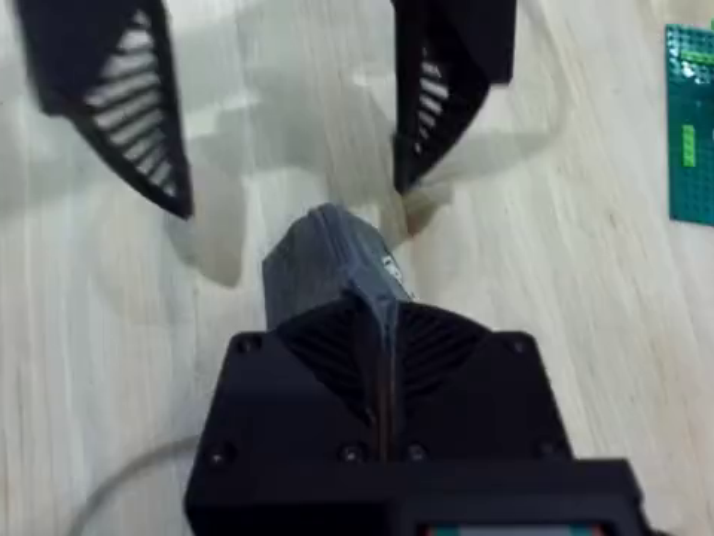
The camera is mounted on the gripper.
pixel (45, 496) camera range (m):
0.308
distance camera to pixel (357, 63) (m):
0.384
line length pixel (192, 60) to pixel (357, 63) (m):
0.113
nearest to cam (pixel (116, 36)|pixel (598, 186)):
pixel (116, 36)
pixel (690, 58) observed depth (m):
0.408
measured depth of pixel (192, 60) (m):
0.373
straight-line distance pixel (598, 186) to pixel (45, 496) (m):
0.397
